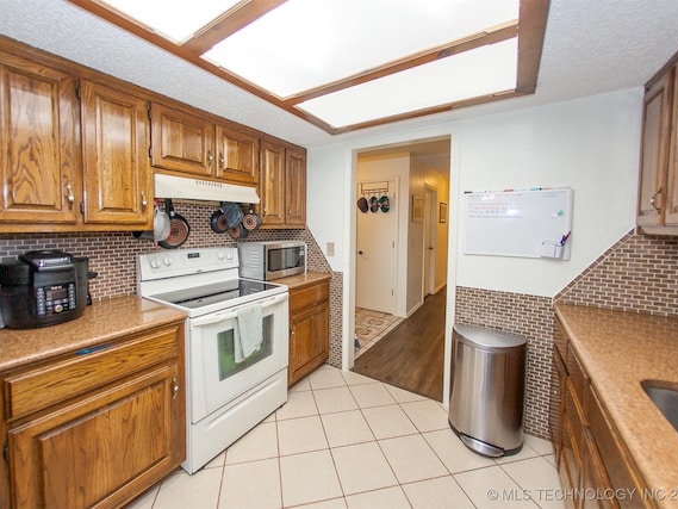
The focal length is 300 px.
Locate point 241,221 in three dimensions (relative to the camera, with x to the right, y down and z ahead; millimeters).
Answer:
(-766, -258, 2278)

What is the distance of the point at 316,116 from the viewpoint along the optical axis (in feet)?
6.81

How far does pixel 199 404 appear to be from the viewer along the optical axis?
159 cm

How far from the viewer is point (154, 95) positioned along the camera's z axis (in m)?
1.65

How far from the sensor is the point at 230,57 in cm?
134

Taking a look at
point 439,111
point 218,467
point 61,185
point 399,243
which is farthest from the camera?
point 399,243

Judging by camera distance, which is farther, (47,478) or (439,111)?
(439,111)

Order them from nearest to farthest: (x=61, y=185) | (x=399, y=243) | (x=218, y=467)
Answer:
(x=61, y=185), (x=218, y=467), (x=399, y=243)

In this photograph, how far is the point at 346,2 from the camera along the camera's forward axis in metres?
1.04

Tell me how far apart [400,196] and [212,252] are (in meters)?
2.91

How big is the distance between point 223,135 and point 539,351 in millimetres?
2547

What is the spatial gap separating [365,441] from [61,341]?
172 centimetres

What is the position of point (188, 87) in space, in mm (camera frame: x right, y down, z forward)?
(-823, -909, 1584)

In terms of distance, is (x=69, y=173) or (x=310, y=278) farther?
(x=310, y=278)

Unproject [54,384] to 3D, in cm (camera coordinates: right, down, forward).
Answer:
(-108, 49, 107)

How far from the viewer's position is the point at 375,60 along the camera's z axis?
1368mm

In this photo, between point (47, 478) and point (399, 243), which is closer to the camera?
point (47, 478)

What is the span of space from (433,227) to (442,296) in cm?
133

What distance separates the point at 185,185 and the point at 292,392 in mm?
1782

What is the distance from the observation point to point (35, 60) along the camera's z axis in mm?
1219

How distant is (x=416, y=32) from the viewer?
1.19 metres

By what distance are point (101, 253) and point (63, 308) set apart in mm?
536

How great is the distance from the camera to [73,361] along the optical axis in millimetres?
1112
